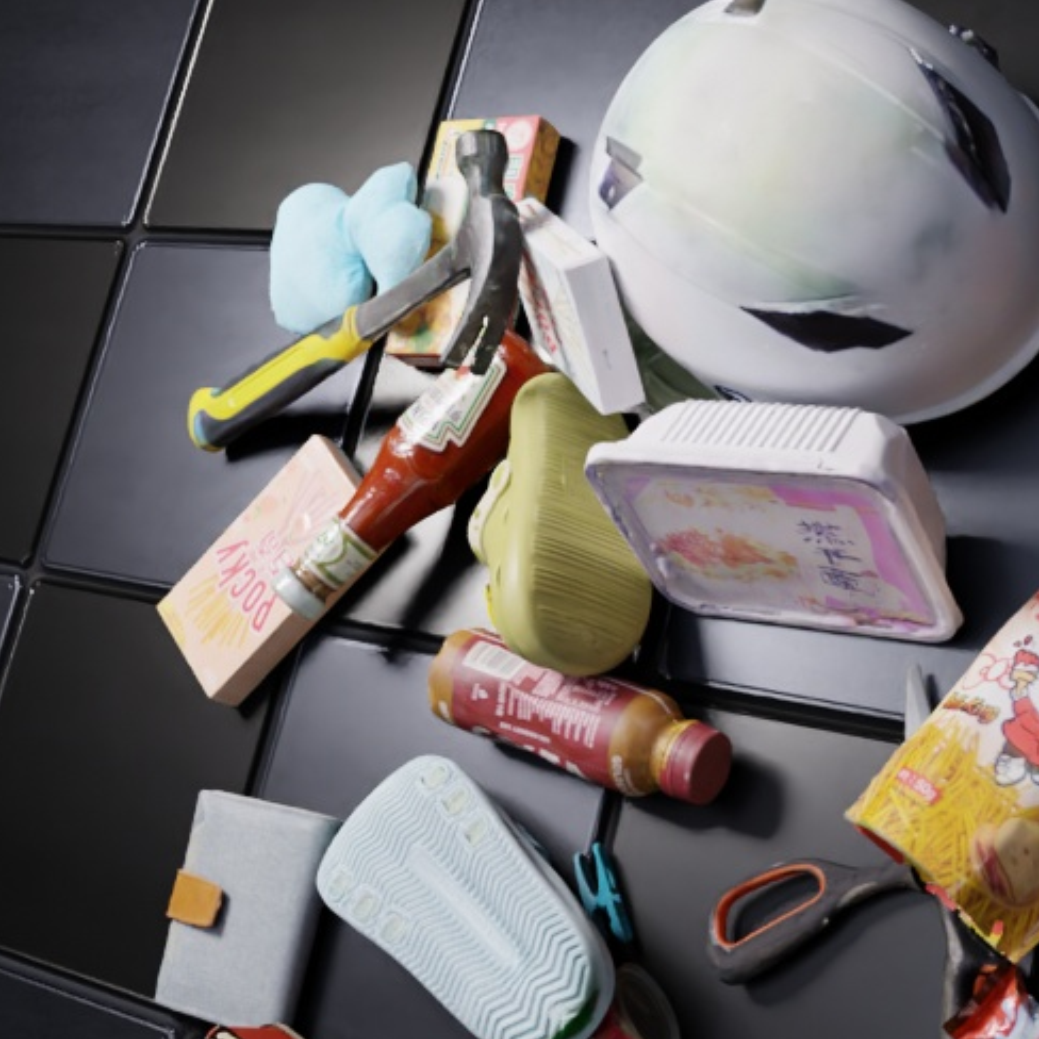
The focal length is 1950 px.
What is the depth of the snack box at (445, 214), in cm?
119.6
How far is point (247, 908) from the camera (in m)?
1.123
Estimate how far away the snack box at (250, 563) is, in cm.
120.8
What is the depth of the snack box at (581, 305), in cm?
106.7
